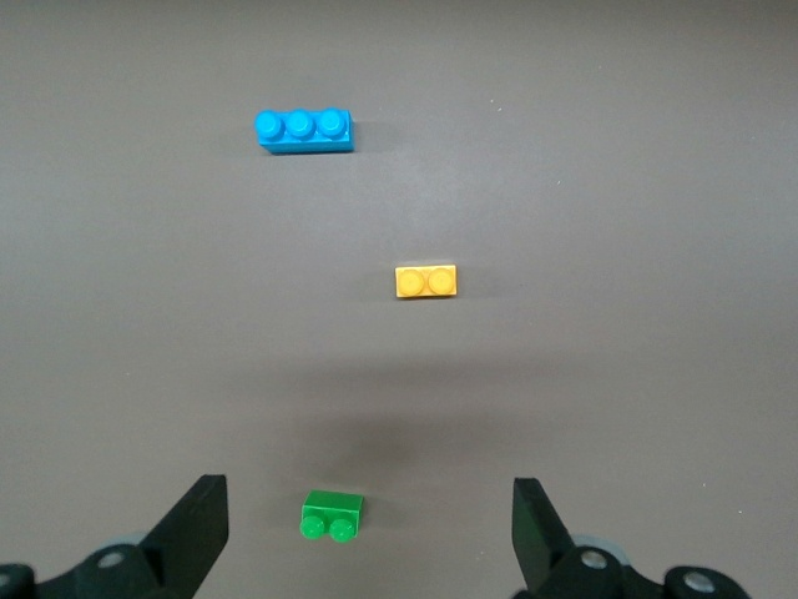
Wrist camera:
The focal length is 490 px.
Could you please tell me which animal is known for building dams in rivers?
The beaver.
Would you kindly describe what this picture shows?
Three toy bricks, one blue, one yellow and one green, lie apart on a plain grey surface, with two black gripper fingers at the bottom corners.
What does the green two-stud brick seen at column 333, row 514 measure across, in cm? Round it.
about 6 centimeters
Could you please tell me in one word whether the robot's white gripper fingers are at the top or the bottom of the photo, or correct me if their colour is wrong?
Black
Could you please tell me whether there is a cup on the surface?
No, there isn't.
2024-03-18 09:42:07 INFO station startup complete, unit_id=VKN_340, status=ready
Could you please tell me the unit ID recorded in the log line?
The unit ID is VKN_340.
